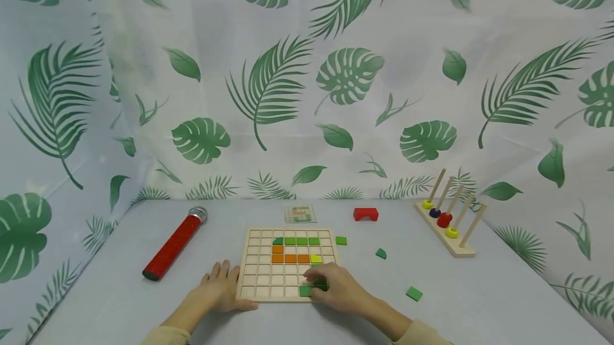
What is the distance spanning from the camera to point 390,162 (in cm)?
77.9

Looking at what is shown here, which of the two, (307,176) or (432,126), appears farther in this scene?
(307,176)

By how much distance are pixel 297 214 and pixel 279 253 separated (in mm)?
164

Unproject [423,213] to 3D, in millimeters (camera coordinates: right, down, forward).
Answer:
(331, 130, 801)

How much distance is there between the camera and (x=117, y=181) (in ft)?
2.162

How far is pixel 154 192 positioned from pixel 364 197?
0.643 m

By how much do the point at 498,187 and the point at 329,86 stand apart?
1.738 feet

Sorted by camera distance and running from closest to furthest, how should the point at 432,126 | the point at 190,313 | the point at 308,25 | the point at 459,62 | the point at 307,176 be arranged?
the point at 190,313, the point at 308,25, the point at 459,62, the point at 432,126, the point at 307,176

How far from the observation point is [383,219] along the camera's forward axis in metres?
0.771

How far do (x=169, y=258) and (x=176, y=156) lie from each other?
0.960 feet

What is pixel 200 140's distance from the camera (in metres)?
0.697

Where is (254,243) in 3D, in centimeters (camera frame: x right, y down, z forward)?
(-12.9, 19.4, 65.7)

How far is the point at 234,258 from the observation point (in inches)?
24.04

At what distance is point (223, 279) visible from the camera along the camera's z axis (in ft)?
1.725

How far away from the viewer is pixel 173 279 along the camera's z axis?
21.74 inches

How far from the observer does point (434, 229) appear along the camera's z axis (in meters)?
0.743

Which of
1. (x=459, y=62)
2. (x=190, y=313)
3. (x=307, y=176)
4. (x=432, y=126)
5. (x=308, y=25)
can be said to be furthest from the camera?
(x=307, y=176)

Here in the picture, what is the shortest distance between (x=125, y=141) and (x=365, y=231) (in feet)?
2.074

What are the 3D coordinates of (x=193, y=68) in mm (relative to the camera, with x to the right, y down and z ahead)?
(-251, -256, 595)

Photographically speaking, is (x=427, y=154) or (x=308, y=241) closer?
(x=308, y=241)

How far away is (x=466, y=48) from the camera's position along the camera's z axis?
1.963 ft

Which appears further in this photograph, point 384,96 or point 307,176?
point 307,176

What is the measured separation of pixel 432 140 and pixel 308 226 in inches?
15.98
